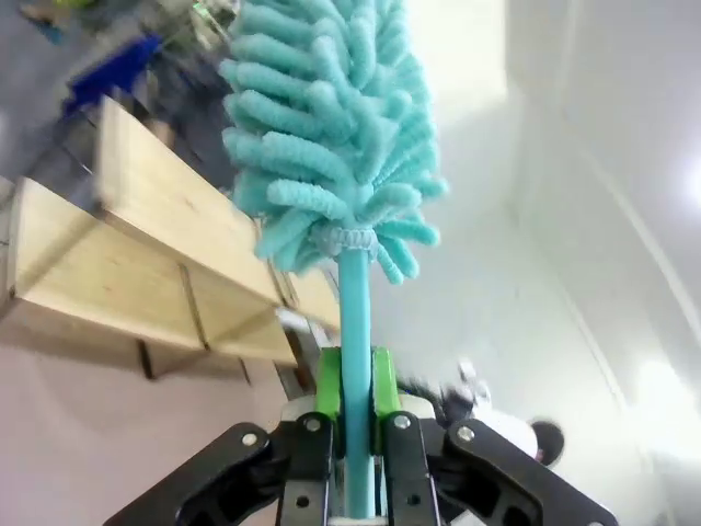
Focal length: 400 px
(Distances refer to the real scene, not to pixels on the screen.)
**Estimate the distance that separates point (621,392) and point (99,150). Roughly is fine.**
12 feet.

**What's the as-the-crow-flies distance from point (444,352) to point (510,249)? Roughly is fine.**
4 feet.

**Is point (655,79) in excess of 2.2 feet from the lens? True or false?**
True.

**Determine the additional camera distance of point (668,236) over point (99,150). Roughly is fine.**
4 feet.

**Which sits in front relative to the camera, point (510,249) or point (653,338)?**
Point (653,338).

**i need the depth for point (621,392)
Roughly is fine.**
9 feet.

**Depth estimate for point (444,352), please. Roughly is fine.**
11 feet.

